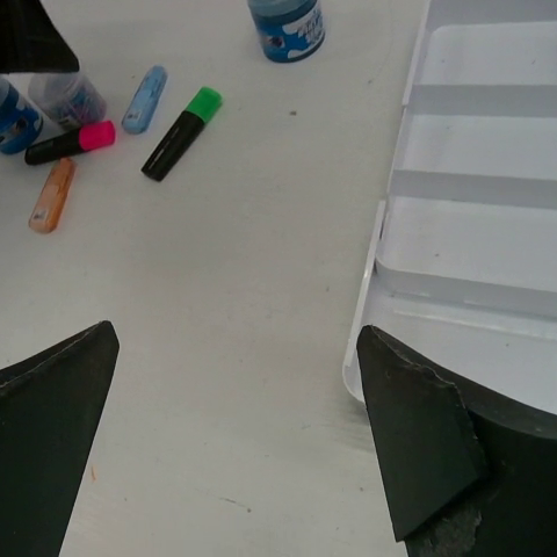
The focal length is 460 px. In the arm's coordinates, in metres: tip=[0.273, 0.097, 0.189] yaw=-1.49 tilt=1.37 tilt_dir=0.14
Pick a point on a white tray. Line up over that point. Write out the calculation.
White tray: at (496, 266)
Where the gripper would land: (323, 427)
Offset right in the picture ≈ 0.123 m
Offset up in the picture ≈ 0.097 m
Picture right, in the arm's axes = (cos(yaw), sin(yaw)) = (cos(-1.49), sin(-1.49)) = (0.081, -0.997)
Picture up, in the arm's axes = (-sin(yaw), cos(yaw)) = (0.997, 0.081)
Move = offset right × picture right + offset up × picture up = 0.123 × (0.081, -0.997) + 0.097 × (0.997, 0.081) = (0.107, -0.115) m
Target = tip + move = (0.273, 0.097) + (0.107, -0.115) = (0.380, -0.018) m
Length of the move = √(0.107² + (-0.115)²) = 0.157 m
Lined up to begin with (within 0.02 m)? 0.157 ≥ 0.02, so no
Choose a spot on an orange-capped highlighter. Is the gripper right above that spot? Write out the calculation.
Orange-capped highlighter: at (48, 211)
Where the gripper would land: (323, 427)
Offset right in the picture ≈ -0.251 m
Offset up in the picture ≈ 0.209 m
Picture right, in the arm's axes = (cos(yaw), sin(yaw)) = (cos(-1.49), sin(-1.49)) = (0.081, -0.997)
Picture up, in the arm's axes = (-sin(yaw), cos(yaw)) = (0.997, 0.081)
Move = offset right × picture right + offset up × picture up = -0.251 × (0.081, -0.997) + 0.209 × (0.997, 0.081) = (0.188, 0.267) m
Target = tip + move = (0.273, 0.097) + (0.188, 0.267) = (0.461, 0.364) m
Length of the move = √(0.188² + 0.267²) = 0.327 m
Lined up (within 0.02 m)? 0.327 ≥ 0.02, so no
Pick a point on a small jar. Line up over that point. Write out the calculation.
Small jar: at (67, 98)
Where the gripper would land: (323, 427)
Offset right in the picture ≈ -0.228 m
Offset up in the picture ≈ 0.319 m
Picture right, in the arm's axes = (cos(yaw), sin(yaw)) = (cos(-1.49), sin(-1.49)) = (0.081, -0.997)
Picture up, in the arm's axes = (-sin(yaw), cos(yaw)) = (0.997, 0.081)
Move = offset right × picture right + offset up × picture up = -0.228 × (0.081, -0.997) + 0.319 × (0.997, 0.081) = (0.300, 0.253) m
Target = tip + move = (0.273, 0.097) + (0.300, 0.253) = (0.573, 0.350) m
Length of the move = √(0.300² + 0.253²) = 0.392 m
Lined up to begin with (within 0.02 m)? 0.392 ≥ 0.02, so no
